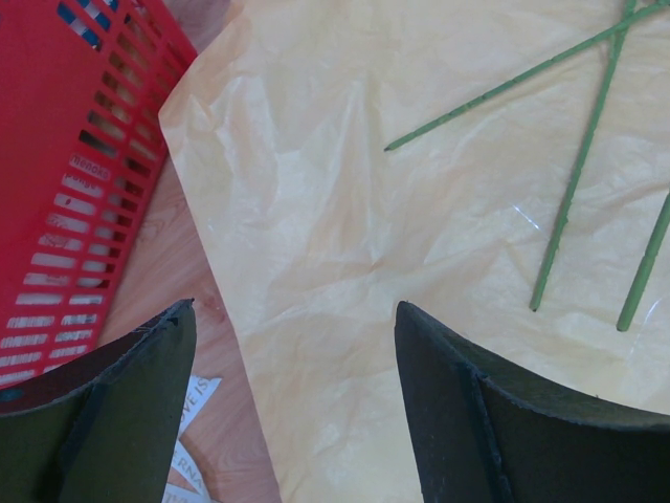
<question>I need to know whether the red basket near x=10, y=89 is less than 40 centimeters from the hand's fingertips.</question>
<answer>Yes.</answer>
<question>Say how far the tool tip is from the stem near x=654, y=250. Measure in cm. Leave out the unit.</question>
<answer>25.9</answer>
